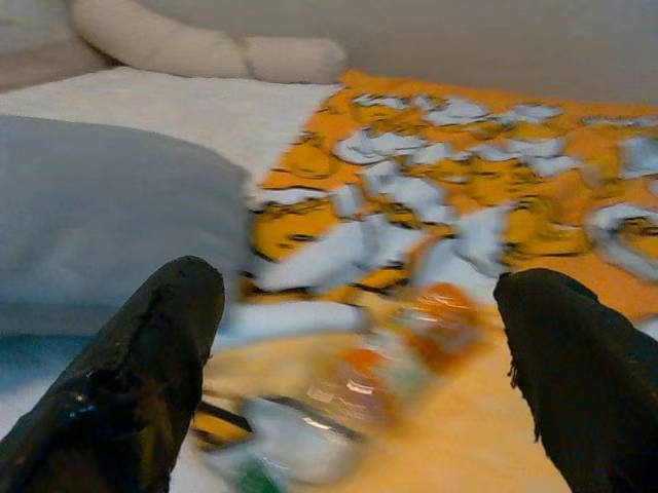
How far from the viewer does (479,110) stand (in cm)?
90.6

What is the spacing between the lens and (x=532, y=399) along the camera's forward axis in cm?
8.8

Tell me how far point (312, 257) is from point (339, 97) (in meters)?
0.654

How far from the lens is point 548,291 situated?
0.281 feet

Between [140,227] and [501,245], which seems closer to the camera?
[140,227]

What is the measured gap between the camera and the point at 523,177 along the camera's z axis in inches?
24.79

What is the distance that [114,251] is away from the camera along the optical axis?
261 millimetres

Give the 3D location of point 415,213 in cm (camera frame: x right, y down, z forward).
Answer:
(10.8, -3.6, 50.6)

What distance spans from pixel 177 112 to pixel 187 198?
626 mm

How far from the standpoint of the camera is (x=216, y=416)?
249 millimetres

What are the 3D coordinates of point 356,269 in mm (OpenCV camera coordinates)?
(28, 25, 393)

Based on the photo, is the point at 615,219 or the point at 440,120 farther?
the point at 440,120

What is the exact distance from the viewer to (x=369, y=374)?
276 millimetres

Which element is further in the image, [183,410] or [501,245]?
[501,245]

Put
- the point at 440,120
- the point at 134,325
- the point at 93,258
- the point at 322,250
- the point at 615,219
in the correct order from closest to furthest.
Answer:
the point at 134,325 < the point at 93,258 < the point at 322,250 < the point at 615,219 < the point at 440,120

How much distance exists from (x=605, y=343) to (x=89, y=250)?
26.9 cm

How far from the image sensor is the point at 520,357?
0.093 meters

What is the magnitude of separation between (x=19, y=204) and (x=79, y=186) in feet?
0.114

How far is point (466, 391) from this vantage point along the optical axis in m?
0.270

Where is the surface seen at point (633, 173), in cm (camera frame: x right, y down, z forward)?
(47.8, -10.9, 65.1)

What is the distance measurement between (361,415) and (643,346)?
21.1cm

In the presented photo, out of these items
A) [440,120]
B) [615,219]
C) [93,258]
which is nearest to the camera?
[93,258]

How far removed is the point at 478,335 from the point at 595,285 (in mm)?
194
